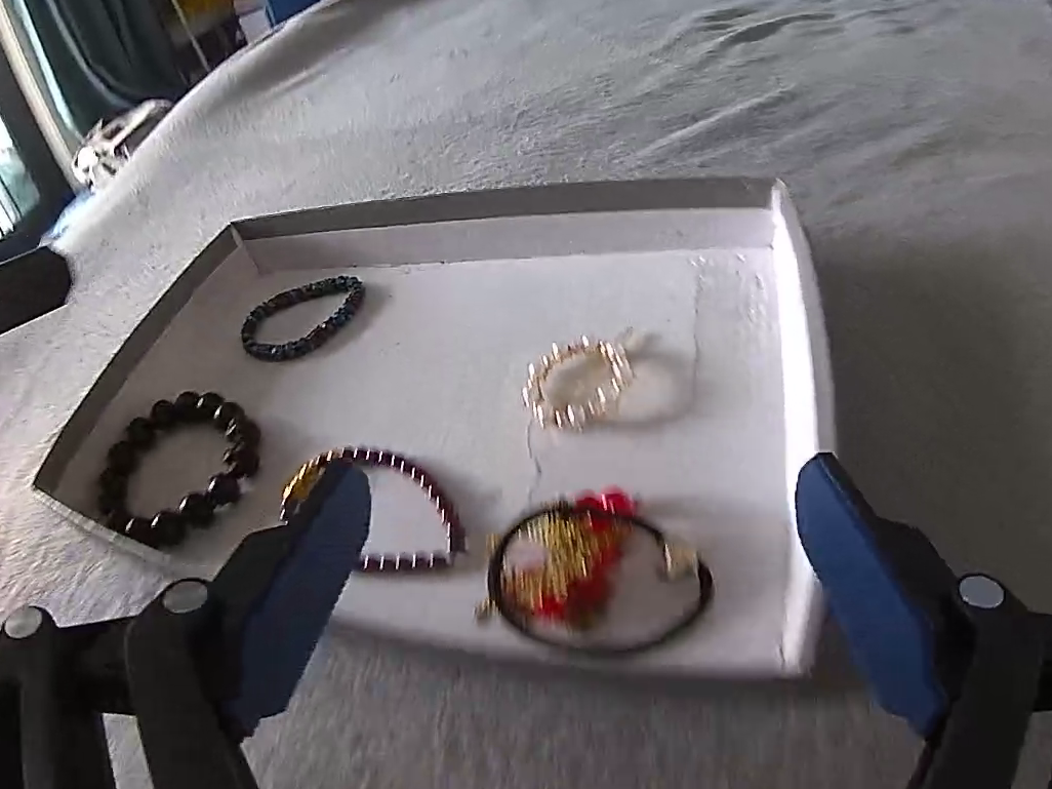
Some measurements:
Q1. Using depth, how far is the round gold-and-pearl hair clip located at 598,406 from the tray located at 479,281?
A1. 97mm

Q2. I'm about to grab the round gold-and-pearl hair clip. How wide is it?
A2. 37mm

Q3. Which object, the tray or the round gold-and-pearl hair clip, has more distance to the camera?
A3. the tray

